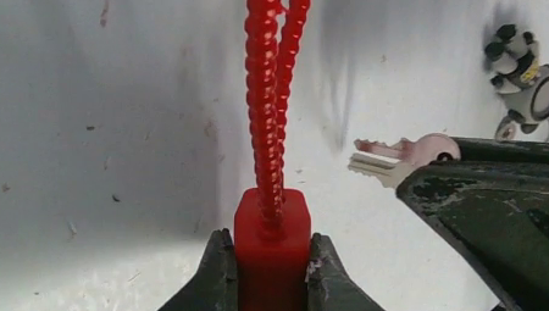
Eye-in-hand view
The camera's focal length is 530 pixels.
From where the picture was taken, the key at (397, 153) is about 15.8 centimetres away.
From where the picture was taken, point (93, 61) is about 11.4 centimetres away.
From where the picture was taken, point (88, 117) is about 11.7 centimetres away.
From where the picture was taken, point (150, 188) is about 13.3 centimetres away.
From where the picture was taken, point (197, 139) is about 13.8 centimetres away.
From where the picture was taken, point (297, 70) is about 15.5 centimetres away.
